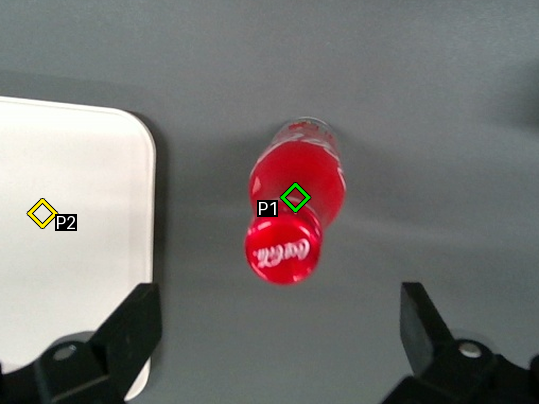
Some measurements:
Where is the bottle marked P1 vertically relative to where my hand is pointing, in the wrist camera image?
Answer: Just 3.3 cm up.
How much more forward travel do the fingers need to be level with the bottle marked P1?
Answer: 1.4 cm or so.
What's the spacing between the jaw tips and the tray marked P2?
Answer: My estimate: 28.5 cm.
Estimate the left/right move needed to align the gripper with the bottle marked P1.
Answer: That's 0.7 cm right.
